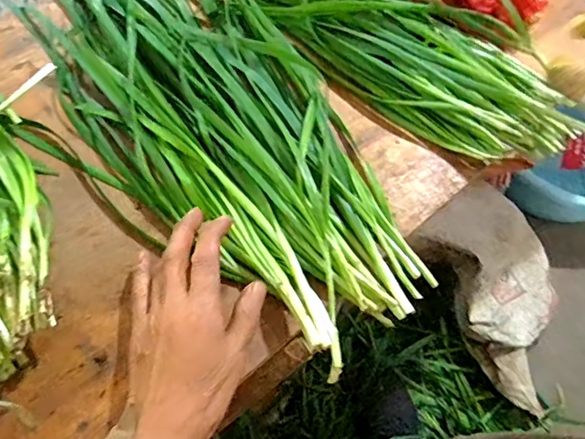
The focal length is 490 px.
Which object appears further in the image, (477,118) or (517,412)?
(517,412)

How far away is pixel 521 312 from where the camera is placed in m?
0.777

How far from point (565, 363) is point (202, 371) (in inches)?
30.03

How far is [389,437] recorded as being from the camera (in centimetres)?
71.3

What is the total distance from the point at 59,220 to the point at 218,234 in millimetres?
144

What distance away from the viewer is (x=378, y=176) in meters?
0.423

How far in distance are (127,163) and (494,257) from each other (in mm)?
610

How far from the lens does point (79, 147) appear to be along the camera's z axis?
40.6cm

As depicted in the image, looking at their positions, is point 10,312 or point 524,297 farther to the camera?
point 524,297

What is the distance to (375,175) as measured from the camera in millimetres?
423

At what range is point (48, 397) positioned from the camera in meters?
0.307

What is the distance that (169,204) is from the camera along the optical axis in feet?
1.236

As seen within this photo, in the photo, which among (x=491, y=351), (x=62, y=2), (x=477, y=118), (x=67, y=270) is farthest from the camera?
(x=491, y=351)

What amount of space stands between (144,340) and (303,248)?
0.132 meters

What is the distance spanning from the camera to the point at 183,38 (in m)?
0.469

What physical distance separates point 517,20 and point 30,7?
490 millimetres

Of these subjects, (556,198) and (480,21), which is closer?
(480,21)

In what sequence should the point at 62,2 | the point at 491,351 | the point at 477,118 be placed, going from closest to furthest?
1. the point at 477,118
2. the point at 62,2
3. the point at 491,351

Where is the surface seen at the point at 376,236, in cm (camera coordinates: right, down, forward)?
(6.1, 1.3, 38.3)

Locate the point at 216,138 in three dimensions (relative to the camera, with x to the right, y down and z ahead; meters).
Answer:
(-0.066, -0.068, 0.401)

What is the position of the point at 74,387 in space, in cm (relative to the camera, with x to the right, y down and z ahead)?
(-14.7, 11.3, 31.1)

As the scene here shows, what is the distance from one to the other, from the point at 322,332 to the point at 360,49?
28.5cm

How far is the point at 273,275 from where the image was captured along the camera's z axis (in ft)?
1.124
